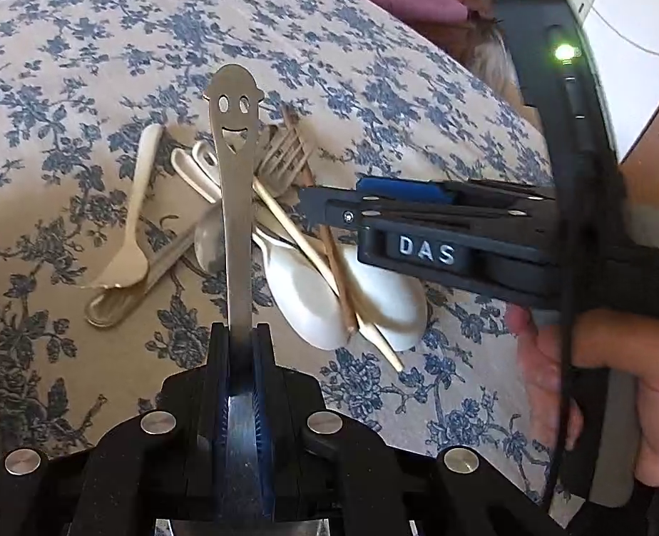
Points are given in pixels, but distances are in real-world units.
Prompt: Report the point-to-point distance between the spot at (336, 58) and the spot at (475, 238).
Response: 13.6 inches

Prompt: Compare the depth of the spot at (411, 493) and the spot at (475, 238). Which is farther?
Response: the spot at (475, 238)

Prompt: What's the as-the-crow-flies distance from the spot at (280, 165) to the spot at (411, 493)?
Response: 9.6 inches

